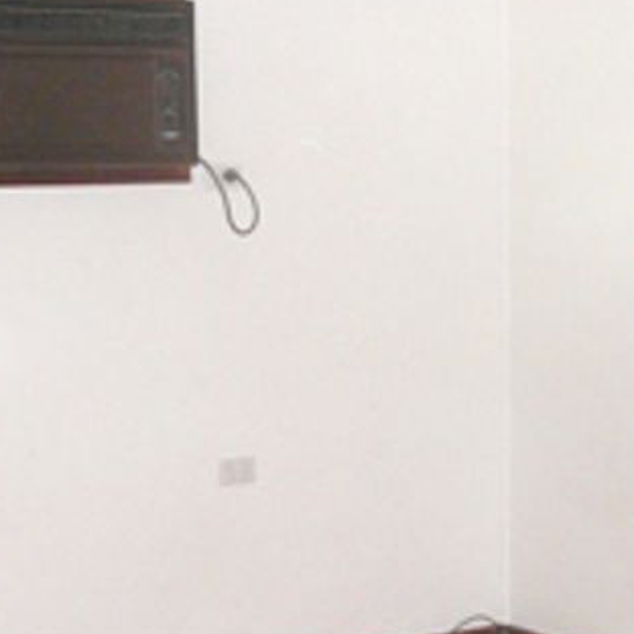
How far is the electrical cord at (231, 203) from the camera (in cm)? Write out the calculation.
Edges: (205, 157), (246, 238)
Actual span ≈ 26.5 cm
Span in the image = sqrt((246 - 205)^2 + (238 - 157)^2) = 91 px
Focal length ≈ 1850 px
Depth = focal length * actual span / span in the image = 1850 * 26.5 / 91 = 538.7 cm
